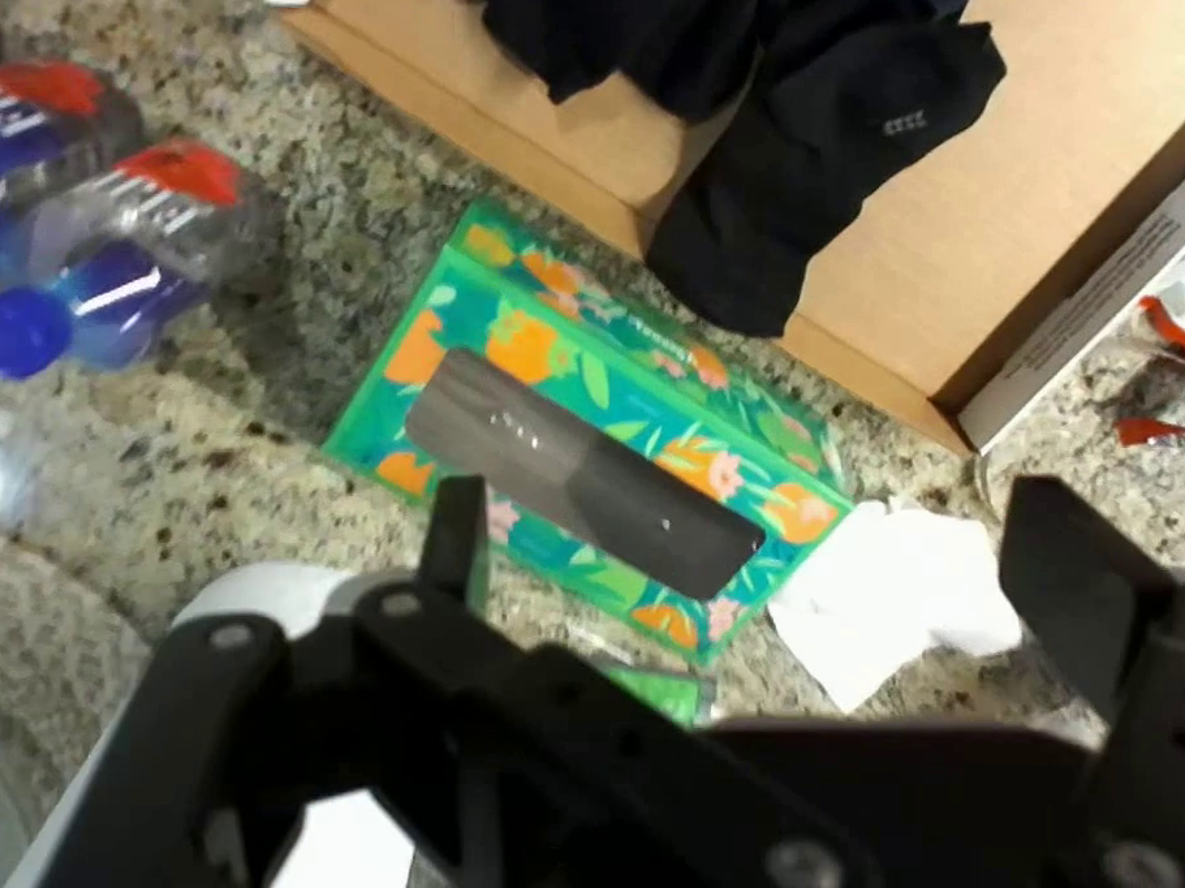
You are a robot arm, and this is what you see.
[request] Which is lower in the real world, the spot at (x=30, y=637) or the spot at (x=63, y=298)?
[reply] spot at (x=30, y=637)
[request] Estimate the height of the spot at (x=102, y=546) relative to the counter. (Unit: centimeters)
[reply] 12.0
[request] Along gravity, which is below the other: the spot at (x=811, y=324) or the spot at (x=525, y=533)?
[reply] spot at (x=811, y=324)
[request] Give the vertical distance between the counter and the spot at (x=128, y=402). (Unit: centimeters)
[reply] 11.6
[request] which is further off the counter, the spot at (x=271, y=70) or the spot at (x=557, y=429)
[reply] spot at (x=557, y=429)
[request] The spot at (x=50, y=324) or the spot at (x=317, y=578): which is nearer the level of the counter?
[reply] spot at (x=317, y=578)
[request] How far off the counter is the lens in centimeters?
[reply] 47.9
